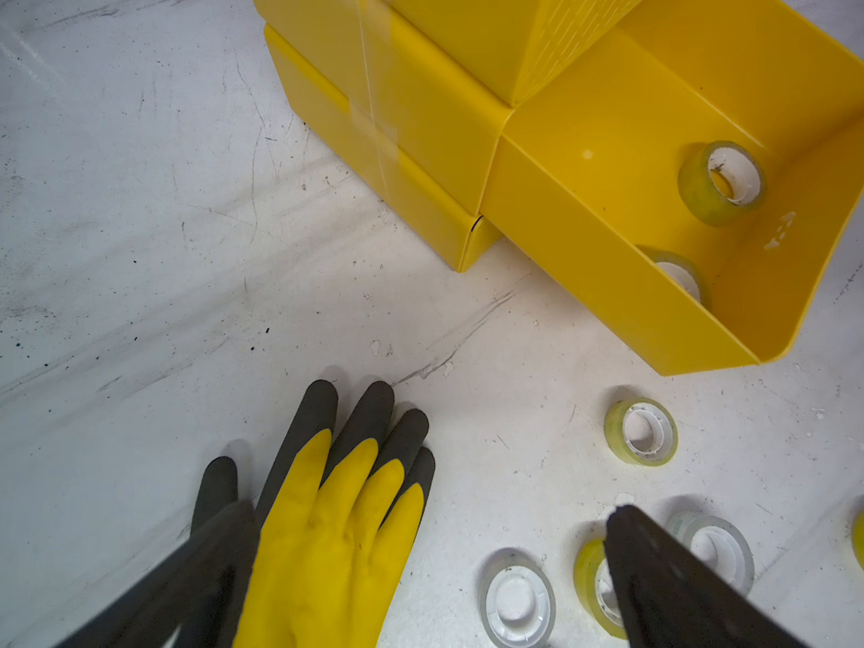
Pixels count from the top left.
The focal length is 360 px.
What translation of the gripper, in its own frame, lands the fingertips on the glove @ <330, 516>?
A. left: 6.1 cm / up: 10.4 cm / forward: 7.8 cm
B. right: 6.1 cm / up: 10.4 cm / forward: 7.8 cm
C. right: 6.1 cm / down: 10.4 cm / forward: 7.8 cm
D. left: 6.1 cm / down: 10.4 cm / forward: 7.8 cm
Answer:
D. left: 6.1 cm / down: 10.4 cm / forward: 7.8 cm
